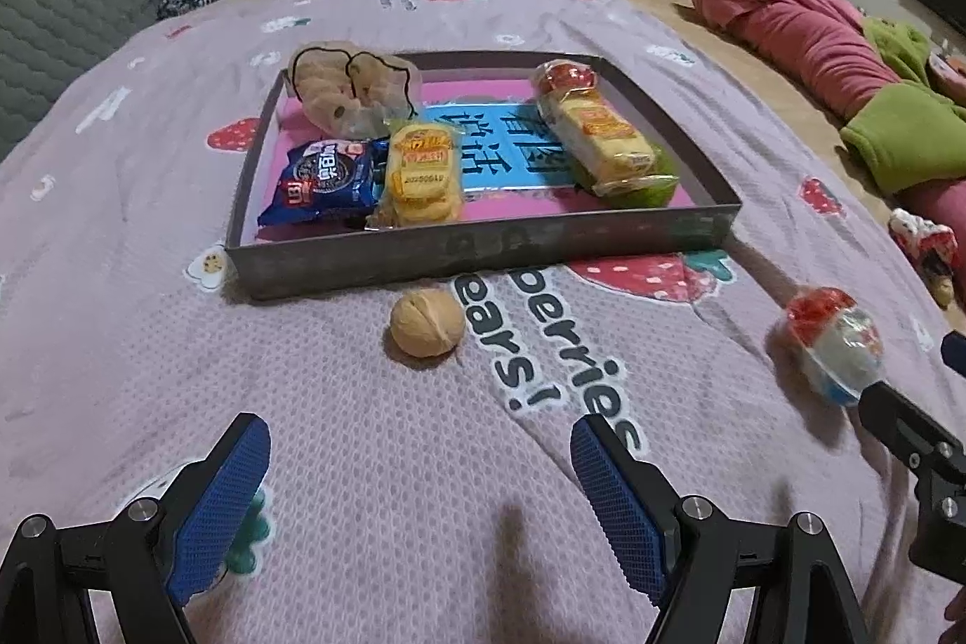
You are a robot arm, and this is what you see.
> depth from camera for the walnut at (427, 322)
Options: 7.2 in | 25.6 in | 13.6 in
7.2 in
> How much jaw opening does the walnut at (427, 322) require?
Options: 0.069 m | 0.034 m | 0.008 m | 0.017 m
0.034 m
